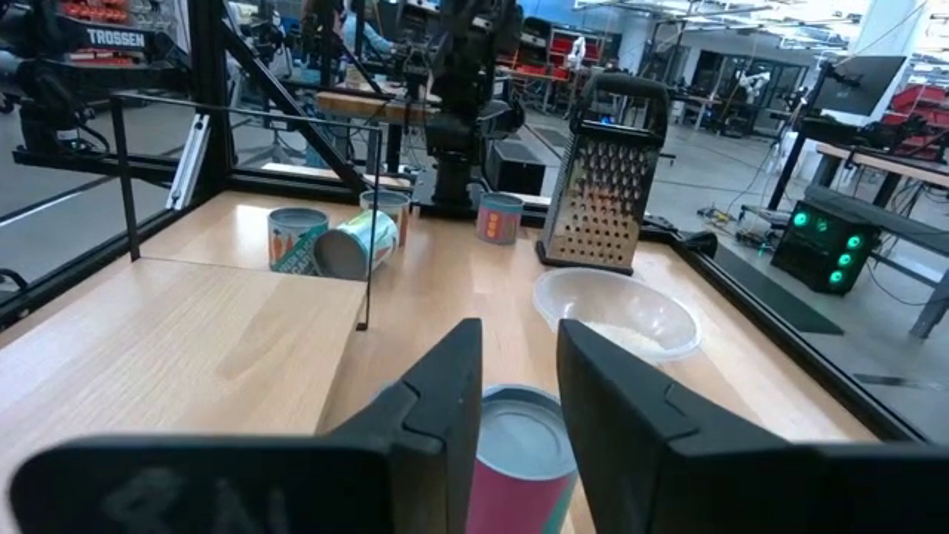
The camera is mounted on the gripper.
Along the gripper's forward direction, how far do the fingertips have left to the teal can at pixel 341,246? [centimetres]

37.5 cm

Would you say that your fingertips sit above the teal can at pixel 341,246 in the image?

no

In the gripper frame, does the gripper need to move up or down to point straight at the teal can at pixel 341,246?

down

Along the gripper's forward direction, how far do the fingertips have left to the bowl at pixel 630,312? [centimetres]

36.1 cm

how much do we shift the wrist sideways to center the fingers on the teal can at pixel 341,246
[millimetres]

left 148 mm

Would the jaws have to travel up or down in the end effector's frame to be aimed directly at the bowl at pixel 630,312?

down

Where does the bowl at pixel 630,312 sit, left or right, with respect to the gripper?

right

